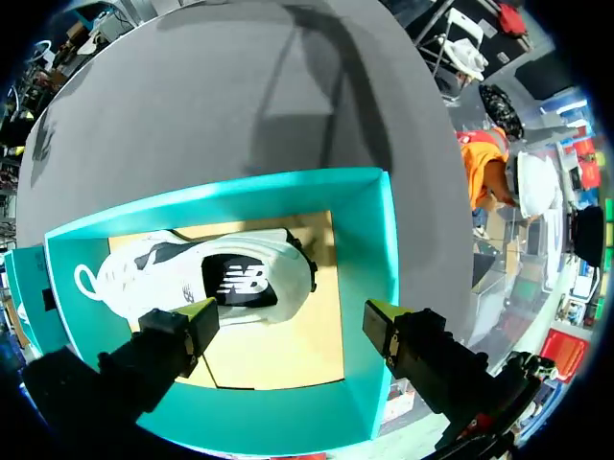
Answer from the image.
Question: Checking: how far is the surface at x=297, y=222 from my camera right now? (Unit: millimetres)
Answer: Around 247mm.

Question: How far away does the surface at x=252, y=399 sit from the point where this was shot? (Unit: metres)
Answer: 0.224m from the camera.

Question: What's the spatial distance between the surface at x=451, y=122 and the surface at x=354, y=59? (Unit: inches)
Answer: Just about 8.7in.

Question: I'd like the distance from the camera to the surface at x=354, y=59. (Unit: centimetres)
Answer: About 25.7cm from the camera.

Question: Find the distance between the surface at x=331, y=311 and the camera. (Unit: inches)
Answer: Maybe 10.1in.

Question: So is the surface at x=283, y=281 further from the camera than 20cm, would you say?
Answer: no

